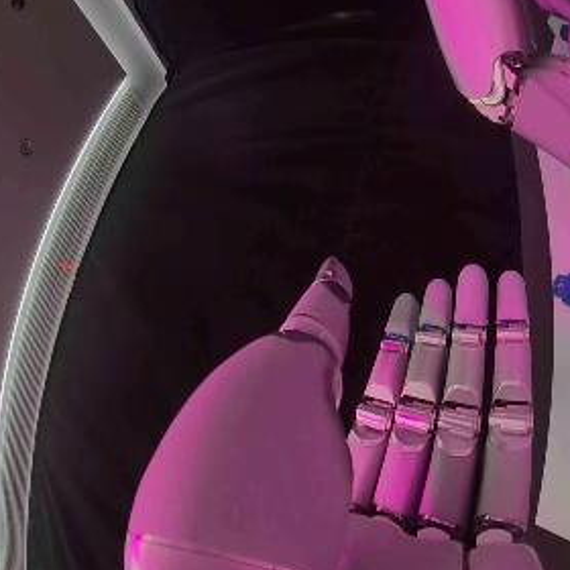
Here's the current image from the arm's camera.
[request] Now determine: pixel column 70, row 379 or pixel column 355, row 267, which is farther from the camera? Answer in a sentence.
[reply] Between pixel column 70, row 379 and pixel column 355, row 267, the one lying at greater depth is pixel column 70, row 379.
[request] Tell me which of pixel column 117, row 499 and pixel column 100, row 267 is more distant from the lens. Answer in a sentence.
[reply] Between pixel column 117, row 499 and pixel column 100, row 267, the greater distance from the camera belongs to pixel column 100, row 267.
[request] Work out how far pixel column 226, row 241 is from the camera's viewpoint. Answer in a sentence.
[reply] The distance between the camera and pixel column 226, row 241 comes out to 77.8 centimetres.
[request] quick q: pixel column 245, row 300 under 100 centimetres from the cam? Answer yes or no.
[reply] yes
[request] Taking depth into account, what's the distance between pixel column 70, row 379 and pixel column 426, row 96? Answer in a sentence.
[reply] The segment joining pixel column 70, row 379 and pixel column 426, row 96 has a length of 146.8 centimetres.
